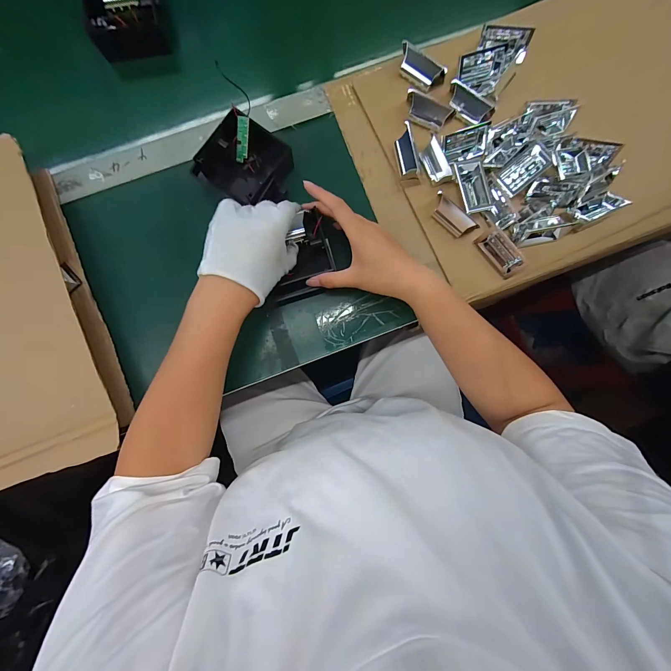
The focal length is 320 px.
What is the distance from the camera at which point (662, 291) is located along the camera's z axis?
59.9 cm

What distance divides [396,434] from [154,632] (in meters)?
0.215

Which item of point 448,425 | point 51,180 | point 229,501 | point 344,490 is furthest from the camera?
point 51,180

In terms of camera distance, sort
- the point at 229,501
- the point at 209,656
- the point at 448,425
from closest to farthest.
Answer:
the point at 209,656, the point at 229,501, the point at 448,425

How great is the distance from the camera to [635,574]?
17.7cm

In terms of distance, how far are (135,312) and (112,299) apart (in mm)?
30

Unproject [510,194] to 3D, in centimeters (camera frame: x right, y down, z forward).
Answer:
(21.5, -17.3, 38.8)

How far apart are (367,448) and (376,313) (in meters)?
0.181

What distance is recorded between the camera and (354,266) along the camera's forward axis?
0.356 meters

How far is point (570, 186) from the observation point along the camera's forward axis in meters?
0.414

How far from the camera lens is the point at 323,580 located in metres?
0.201

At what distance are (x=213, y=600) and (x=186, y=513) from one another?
95 mm

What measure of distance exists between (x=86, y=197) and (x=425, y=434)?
1.613ft

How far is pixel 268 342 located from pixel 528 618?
330 millimetres

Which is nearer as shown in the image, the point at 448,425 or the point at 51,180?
the point at 448,425

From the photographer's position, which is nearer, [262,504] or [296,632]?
[296,632]

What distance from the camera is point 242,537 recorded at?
245 mm

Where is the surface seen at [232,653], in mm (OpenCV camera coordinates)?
(-58, 180, 179)

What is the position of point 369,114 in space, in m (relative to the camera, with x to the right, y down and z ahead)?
(0.044, -0.290, 0.416)

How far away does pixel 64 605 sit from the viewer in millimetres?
229

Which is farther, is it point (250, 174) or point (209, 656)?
point (250, 174)

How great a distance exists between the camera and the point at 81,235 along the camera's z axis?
0.400 meters

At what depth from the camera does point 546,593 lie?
0.589ft
